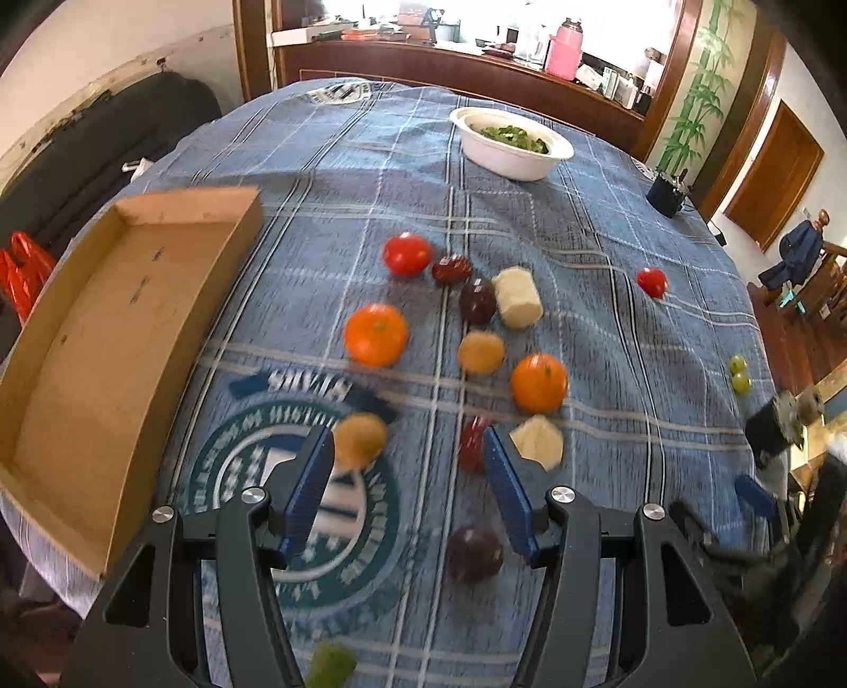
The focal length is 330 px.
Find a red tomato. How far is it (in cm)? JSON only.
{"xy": [407, 254], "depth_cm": 21.9}
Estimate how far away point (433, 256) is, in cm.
24.2
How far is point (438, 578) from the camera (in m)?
0.13
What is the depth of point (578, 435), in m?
0.17
